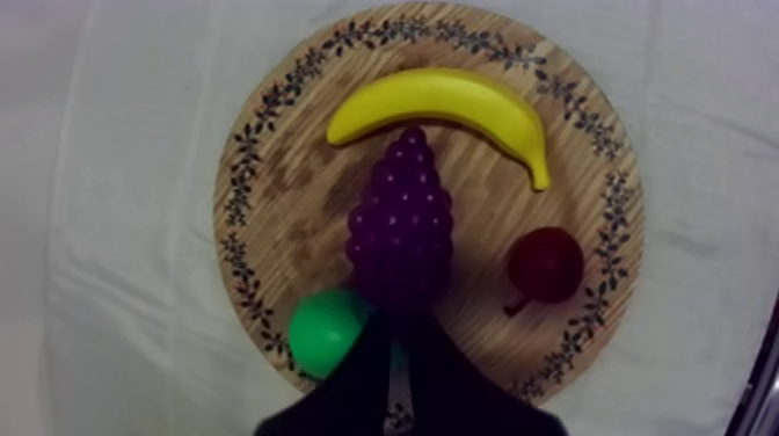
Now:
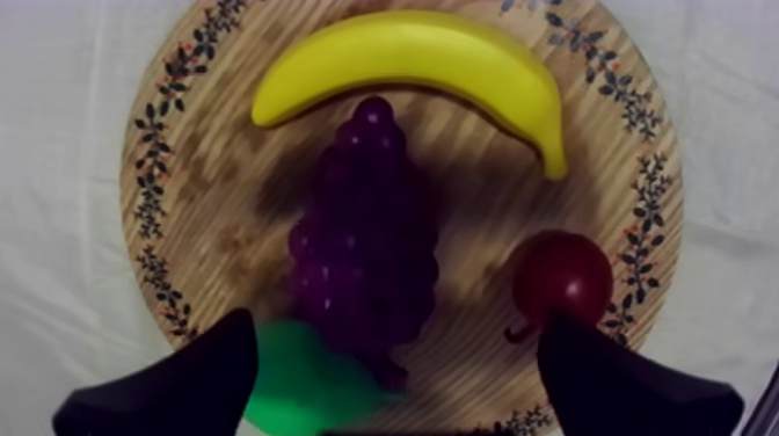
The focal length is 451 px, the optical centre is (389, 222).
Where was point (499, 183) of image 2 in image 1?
[501, 194]
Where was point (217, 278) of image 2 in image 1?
[285, 261]
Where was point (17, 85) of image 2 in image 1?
[129, 101]
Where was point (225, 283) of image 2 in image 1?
[291, 265]
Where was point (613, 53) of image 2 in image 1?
[584, 98]
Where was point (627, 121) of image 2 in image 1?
[596, 146]
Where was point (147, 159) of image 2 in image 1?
[241, 165]
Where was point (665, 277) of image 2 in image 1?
[633, 269]
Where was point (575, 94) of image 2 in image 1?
[556, 128]
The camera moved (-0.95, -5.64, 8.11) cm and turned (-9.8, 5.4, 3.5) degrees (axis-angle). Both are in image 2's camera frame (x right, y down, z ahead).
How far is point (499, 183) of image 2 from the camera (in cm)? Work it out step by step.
Same point in image 1: (501, 194)
Lens distortion: small
With the camera's turn undone = (501, 194) rotated by (9.8, -5.4, -3.5) degrees = (455, 111)
Shift in y = 111 - 183 = -72 px
Pixels from centre = 111 - 222 = -111 px
Depth = (focal length · move down - pixels from centre · move ahead) / shift = (451 · (-5.64) - (-111) · 8.11) / (-72) = (-2543.64 - (-900.21)) / (-72) = -1643.43 / (-72) = 22.8 cm
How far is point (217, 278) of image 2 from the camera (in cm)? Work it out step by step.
Same point in image 1: (285, 261)
Lens distortion: too large to triangulate
Depth by eye ≈ 25.6 cm
